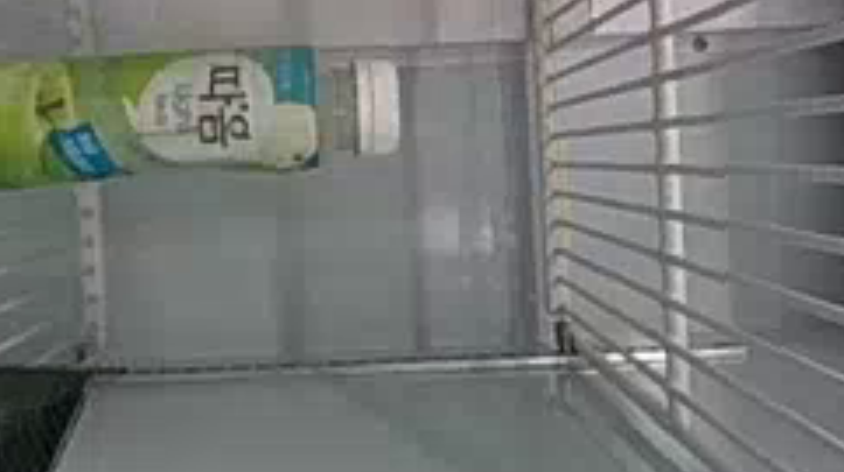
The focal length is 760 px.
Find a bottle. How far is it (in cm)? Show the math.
Position in the image: (82, 120)
Opposite edges: (175, 55), (182, 167)
Span in pixels = sqrt((182 - 175)^2 + (167 - 55)^2) = 112 px
True span ≈ 4.6 cm
Depth = focal length * true span / span in pixels = 760 * 4.6 / 112 = 31.2 cm
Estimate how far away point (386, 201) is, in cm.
48.4
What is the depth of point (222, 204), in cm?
48.4
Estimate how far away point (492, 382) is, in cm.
40.3
